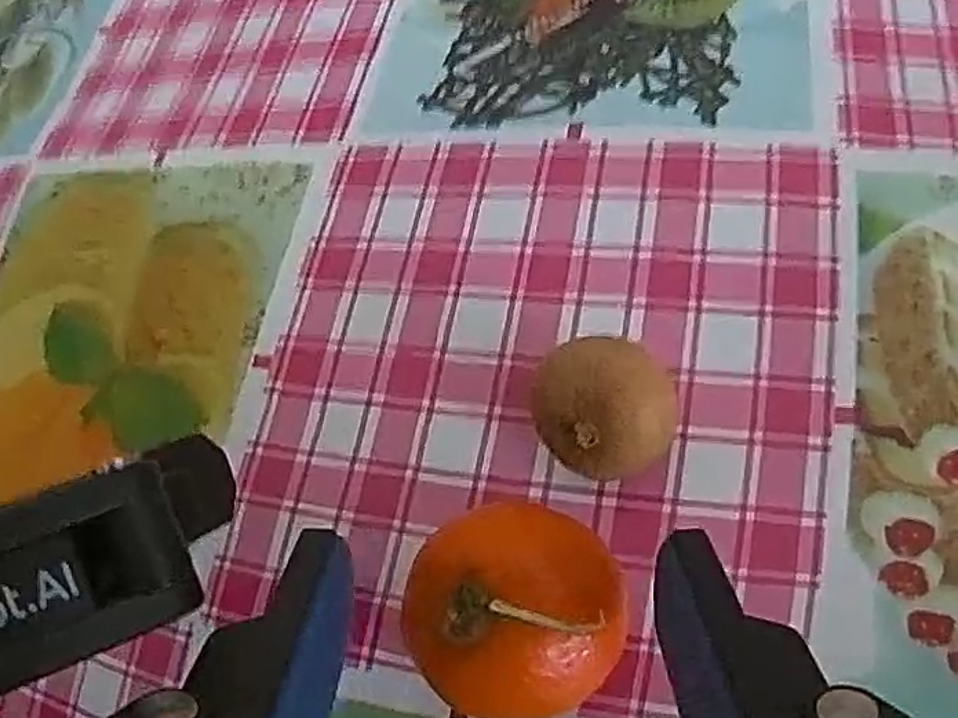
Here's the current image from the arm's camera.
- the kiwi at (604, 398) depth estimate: 14 centimetres
